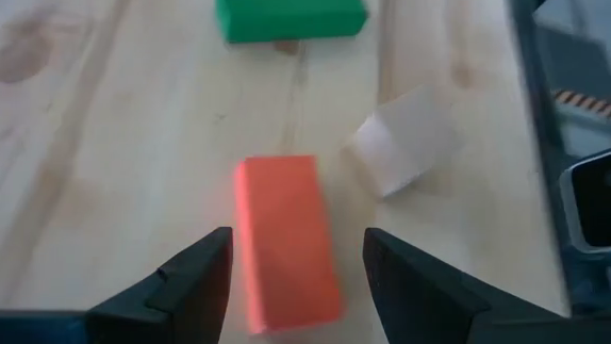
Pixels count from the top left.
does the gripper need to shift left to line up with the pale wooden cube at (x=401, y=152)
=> nope
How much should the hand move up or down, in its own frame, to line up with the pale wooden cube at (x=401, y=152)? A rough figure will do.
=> 2 cm up
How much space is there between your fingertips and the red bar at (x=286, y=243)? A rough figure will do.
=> 1 cm
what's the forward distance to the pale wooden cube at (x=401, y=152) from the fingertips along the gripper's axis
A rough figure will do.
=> 4 cm
